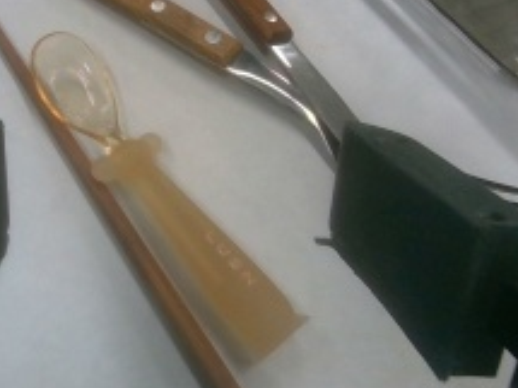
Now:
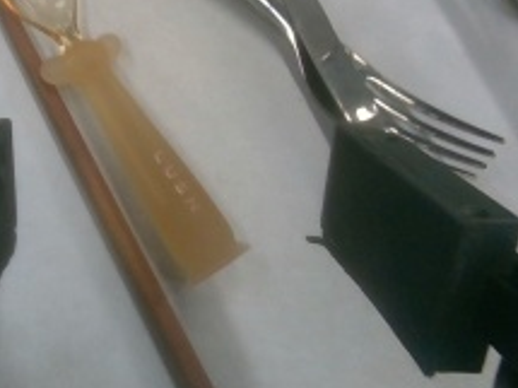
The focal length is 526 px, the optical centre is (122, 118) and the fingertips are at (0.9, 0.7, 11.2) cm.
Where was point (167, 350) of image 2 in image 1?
out of view
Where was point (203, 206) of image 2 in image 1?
[258, 279]
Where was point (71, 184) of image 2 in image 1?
[127, 275]
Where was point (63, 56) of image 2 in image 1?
[110, 155]
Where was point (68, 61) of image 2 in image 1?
[115, 159]
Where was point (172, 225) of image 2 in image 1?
[230, 303]
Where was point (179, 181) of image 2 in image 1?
[232, 258]
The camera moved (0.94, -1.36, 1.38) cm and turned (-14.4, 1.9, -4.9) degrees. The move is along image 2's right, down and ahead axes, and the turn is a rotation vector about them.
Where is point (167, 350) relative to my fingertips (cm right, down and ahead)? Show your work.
In image 1: out of view, so can't triangulate
Depth by eye ≈ 14.7 cm
Right of the camera = (x - centre x) · depth / focal length = (167 - 122) · 14.7 / 526 = 1.3 cm
Down from the camera = (y - centre y) · depth / focal length = (350 - 118) · 14.7 / 526 = 6.5 cm
From the fingertips = (right, down, depth) - fingertips = (1.3, 6.5, 14.7) - (0.9, 0.7, 11.2) = (0.4, 5.8, 3.5) cm
If I closed now, would that point be between the fingertips? no
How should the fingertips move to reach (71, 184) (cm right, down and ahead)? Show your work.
In image 1: (127, 275)
Lens distortion: small
Without the rotation = (127, 275) rotated by (14.4, -1.9, 4.9) degrees = (102, 138)
Shift in y = 138 - 184 = -46 px
Pixels from centre = 138 - 118 = 20 px
Depth = (focal length · move down - pixels from centre · move ahead) / shift = (526 · (-1.36) - 20 · 1.38) / (-46) = (-715.36 - 27.6) / (-46) = -742.96 / (-46) = 16.2 cm
Right of the camera = (x - centre x) · depth / focal length = (71 - 122) · 16.2 / 526 = -1.6 cm
Down from the camera = (y - centre y) · depth / focal length = (184 - 118) · 16.2 / 526 = 2.0 cm
From the fingertips = (right, down, depth) - fingertips = (-1.6, 2.0, 16.2) - (0.9, 0.7, 11.2) = (-2.5, 1.3, 5.0) cm
If I closed now, would that point be between the fingertips? no
